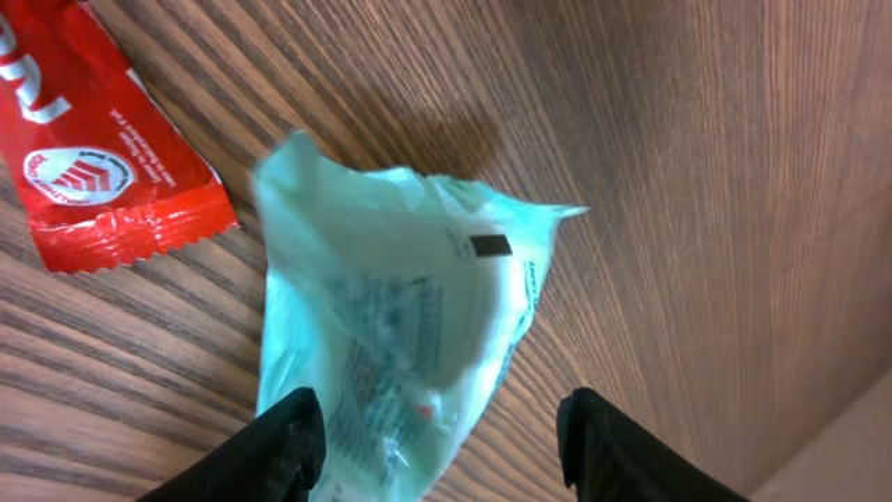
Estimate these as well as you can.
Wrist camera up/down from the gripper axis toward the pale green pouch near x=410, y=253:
up
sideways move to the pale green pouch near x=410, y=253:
left: 7 millimeters
